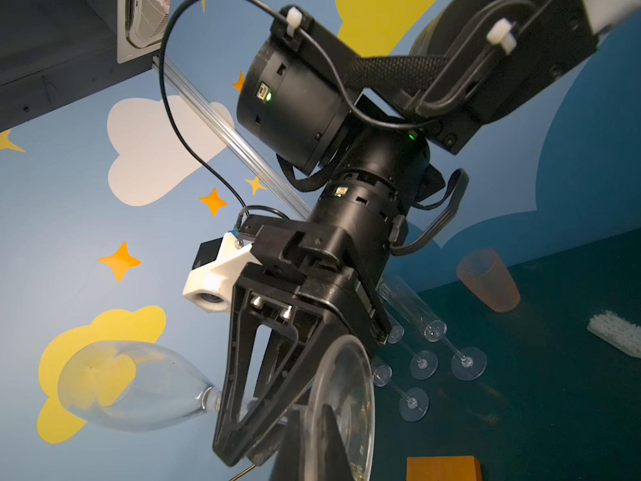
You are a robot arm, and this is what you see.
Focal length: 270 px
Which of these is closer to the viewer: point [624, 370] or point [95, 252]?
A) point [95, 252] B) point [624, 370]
B
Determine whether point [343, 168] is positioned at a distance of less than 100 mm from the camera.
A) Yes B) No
B
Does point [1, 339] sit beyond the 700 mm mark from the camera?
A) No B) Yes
A
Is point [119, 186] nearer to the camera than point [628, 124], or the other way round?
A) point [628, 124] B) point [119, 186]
A
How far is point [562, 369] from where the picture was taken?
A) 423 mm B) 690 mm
A
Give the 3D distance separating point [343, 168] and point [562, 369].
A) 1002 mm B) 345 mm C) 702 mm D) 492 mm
D
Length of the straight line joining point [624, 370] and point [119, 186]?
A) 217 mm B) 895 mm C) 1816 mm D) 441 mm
B
